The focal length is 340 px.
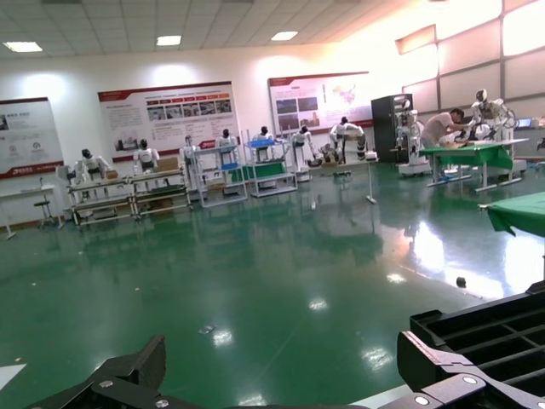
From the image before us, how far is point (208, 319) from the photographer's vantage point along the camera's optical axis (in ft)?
7.759

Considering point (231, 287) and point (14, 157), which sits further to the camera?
point (14, 157)

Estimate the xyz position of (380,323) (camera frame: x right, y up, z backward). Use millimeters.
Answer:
(673, -737, -2036)

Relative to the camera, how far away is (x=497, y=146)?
176.16 inches

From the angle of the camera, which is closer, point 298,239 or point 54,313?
point 54,313

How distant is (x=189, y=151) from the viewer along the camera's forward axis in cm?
627.5

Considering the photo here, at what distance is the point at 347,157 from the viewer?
465.2cm

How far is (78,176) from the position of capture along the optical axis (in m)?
5.978

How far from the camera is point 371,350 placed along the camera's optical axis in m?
1.794

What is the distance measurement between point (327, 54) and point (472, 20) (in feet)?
9.027

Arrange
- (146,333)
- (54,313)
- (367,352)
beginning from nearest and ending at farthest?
(367,352) → (146,333) → (54,313)

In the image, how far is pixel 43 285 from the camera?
3.397 m

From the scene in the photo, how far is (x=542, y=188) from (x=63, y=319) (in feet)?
18.245

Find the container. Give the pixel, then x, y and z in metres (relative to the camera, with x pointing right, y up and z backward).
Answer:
(495,328), at (0.400, -0.223, -0.588)

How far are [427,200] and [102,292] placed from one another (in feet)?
13.357

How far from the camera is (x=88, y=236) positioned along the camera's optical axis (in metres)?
5.125

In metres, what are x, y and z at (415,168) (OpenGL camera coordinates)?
(2.588, 0.616, -5.916)

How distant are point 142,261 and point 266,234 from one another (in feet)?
4.815
